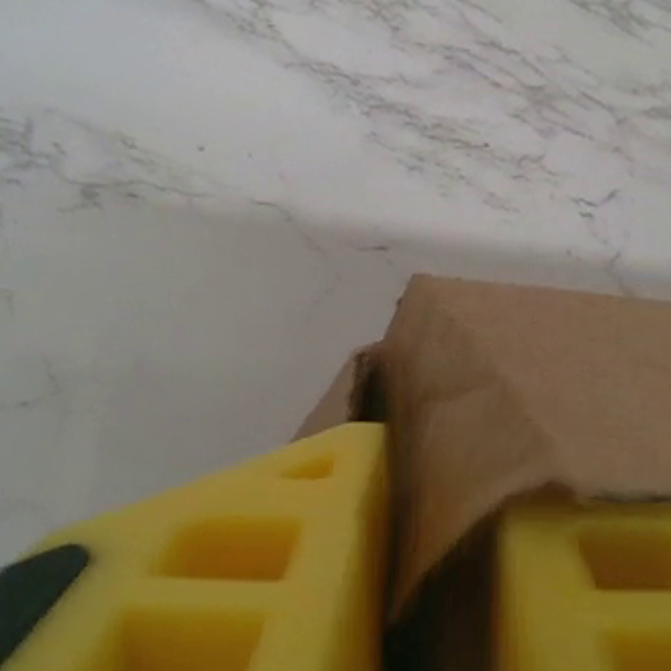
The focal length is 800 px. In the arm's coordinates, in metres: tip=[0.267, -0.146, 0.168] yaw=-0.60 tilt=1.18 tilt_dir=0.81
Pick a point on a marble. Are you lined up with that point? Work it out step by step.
Marble: pixel (183, 39)
Spot straight below the gripper: (214, 651)
Error right in the picture ≈ -0.051 m
Error up in the picture ≈ 0.220 m
Picture right, in the arm's axes = (cos(yaw), sin(yaw)) = (cos(-0.60), sin(-0.60)) = (0.825, -0.565)
Picture up, in the arm's axes = (-sin(yaw), cos(yaw)) = (0.565, 0.825)
Move = error right × picture right + error up × picture up = -0.051 × (0.825, -0.565) + 0.220 × (0.565, 0.825) = (0.082, 0.210) m
Target = tip + move = (0.267, -0.146) + (0.082, 0.210) = (0.349, 0.064) m
Length of the move = √(0.082² + 0.210²) = 0.225 m
Lined up (within 0.02 m)? 0.225 ≥ 0.02, so no
